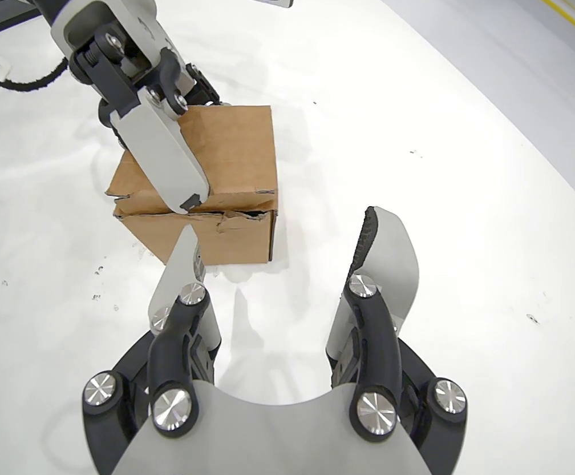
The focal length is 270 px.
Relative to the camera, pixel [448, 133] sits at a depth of 28.7cm.
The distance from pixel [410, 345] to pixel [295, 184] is 16.1cm.
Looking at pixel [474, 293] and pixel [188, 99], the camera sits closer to pixel [188, 99].
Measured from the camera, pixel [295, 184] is 25.3cm away.
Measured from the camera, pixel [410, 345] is 21.1cm away.
